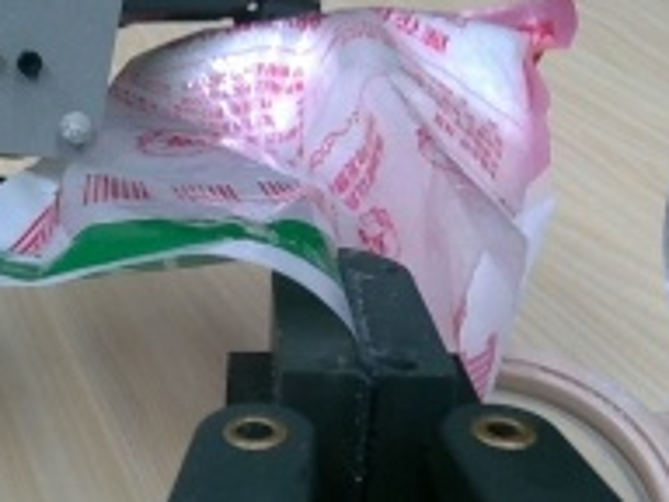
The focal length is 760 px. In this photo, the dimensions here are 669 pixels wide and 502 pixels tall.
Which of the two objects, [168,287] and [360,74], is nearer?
[360,74]

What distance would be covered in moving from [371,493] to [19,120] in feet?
0.288

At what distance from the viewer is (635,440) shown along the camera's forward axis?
0.170 meters

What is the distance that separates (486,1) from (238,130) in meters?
0.387

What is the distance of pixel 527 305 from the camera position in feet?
1.055

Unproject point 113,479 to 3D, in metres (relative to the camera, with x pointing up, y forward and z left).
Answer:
(-0.080, 0.259, 0.078)

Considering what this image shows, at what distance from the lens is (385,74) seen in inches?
7.27

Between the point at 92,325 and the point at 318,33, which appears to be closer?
the point at 318,33

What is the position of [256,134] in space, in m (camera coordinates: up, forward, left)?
(0.027, 0.177, 0.019)

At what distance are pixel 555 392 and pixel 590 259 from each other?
175mm

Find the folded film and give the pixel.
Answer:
(297, 266)

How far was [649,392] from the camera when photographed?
0.958 feet

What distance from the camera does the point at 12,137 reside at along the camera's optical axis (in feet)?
0.410

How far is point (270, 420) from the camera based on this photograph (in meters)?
0.073

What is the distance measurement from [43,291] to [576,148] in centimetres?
27.1

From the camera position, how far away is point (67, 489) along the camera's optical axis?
25.5 centimetres

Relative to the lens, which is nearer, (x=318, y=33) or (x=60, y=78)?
(x=60, y=78)

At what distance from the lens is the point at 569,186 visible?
0.378 m
